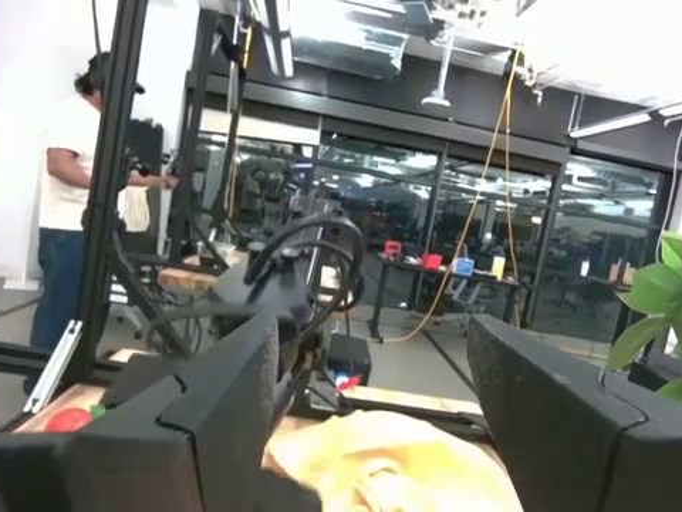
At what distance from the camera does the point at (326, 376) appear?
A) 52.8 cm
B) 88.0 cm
B
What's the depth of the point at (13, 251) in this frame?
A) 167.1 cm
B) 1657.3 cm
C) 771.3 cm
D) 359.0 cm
D
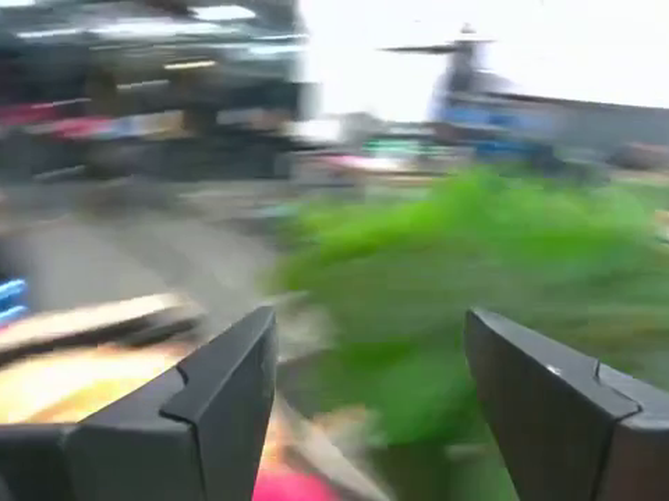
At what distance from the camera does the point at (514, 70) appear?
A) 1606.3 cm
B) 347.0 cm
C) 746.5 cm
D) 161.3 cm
B
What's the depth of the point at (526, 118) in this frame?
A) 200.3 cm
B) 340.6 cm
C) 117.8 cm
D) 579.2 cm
B
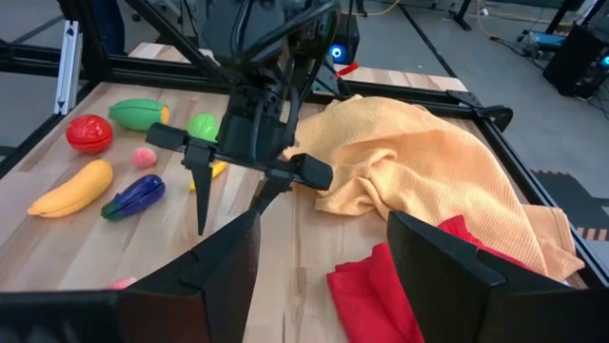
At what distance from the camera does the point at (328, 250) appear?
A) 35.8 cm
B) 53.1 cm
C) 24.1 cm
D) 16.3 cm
A
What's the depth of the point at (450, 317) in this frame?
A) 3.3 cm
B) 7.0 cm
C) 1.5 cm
B
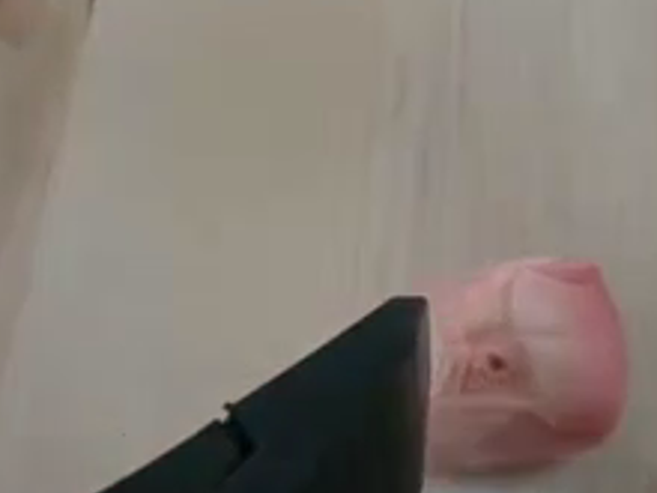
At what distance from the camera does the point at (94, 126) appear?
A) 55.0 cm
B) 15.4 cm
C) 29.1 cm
B
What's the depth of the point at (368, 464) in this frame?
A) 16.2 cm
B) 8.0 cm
B
